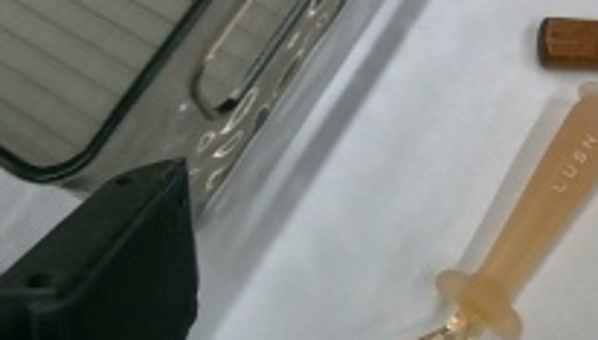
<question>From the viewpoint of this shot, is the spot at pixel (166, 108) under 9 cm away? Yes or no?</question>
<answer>No</answer>
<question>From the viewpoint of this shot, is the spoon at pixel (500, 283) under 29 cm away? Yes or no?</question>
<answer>Yes</answer>
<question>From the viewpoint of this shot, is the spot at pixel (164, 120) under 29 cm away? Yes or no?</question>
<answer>Yes</answer>
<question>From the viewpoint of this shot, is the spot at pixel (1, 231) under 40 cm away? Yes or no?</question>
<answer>Yes</answer>
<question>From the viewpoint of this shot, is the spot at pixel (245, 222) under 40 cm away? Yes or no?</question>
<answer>Yes</answer>
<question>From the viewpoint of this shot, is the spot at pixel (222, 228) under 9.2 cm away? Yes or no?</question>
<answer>No</answer>
